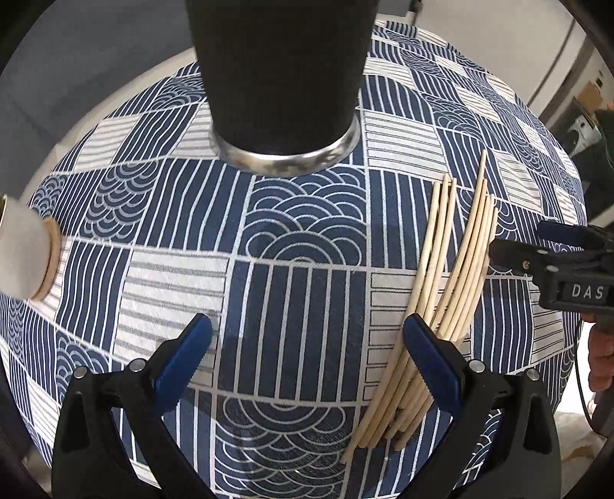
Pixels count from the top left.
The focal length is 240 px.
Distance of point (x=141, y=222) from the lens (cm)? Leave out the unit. 13.2
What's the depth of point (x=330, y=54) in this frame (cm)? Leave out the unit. 8.2
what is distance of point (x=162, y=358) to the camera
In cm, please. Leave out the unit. 6.9
